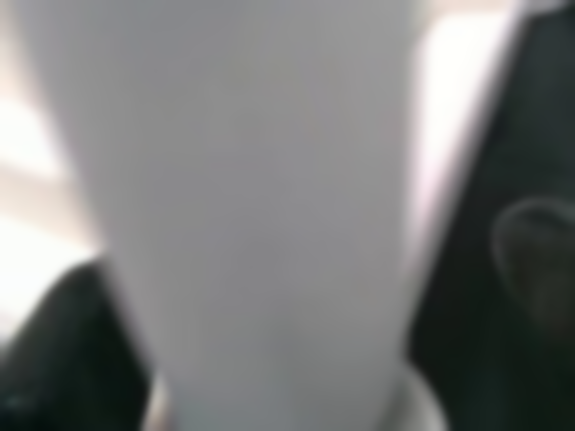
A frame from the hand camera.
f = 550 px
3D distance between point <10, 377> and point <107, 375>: 0.5 in
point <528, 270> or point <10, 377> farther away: Point <528, 270>
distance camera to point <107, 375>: 2.9 in
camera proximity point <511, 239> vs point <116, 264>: Point <116, 264>
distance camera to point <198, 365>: 2.9 in
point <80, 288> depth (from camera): 2.8 in
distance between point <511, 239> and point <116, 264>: 2.6 in
